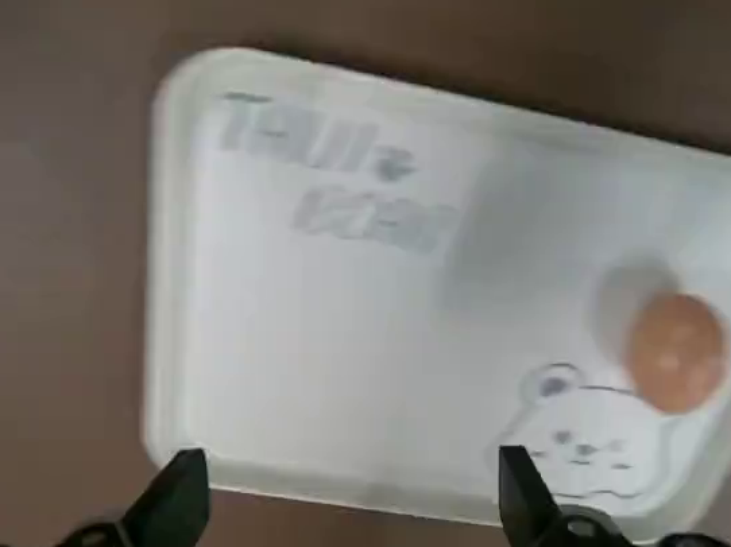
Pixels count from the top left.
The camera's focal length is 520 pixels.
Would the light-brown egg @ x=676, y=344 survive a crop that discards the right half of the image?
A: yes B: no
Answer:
B
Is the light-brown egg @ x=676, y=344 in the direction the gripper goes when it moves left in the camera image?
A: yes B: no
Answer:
B
